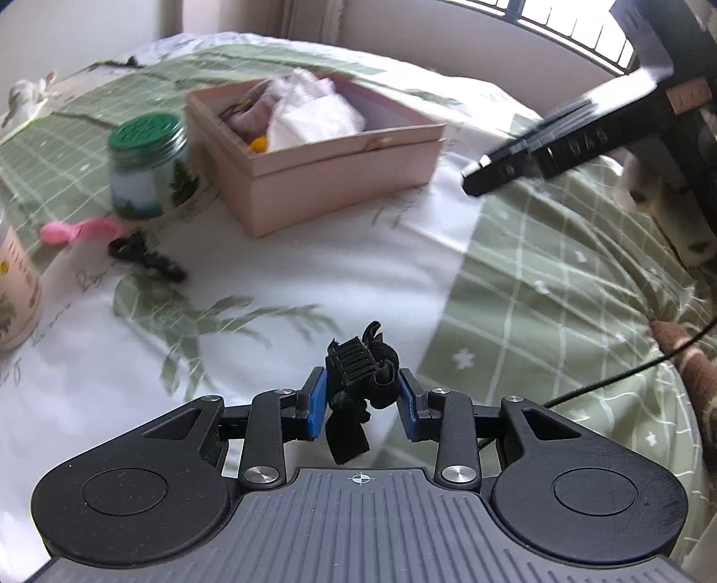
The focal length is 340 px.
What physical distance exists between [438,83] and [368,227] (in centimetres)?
58.8

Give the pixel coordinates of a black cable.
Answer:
[143, 256]

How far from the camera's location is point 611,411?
189 mm

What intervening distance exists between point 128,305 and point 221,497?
0.195 m

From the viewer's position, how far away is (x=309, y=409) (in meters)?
0.098

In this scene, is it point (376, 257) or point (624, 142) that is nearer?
point (624, 142)

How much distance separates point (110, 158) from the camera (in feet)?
0.638

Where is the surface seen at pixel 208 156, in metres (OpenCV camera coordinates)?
(-0.137, -0.126, 0.262)

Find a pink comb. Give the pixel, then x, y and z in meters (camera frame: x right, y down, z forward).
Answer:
(82, 231), at (-0.252, -0.059, 0.222)

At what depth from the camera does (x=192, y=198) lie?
26.7 centimetres

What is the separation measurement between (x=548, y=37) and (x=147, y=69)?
65.74 inches

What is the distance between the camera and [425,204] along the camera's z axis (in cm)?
30.6

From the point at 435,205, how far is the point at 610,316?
20.7cm

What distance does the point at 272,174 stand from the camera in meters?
0.212

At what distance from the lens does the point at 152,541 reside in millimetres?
36

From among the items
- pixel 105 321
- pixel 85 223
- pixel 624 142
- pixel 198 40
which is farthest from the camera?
pixel 198 40

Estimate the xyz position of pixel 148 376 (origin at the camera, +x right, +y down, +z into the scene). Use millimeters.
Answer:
(-123, 46, 162)

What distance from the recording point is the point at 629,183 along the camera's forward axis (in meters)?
0.138

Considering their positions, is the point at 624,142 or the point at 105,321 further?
the point at 105,321

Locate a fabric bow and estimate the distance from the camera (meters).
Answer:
[363,372], 0.138 meters
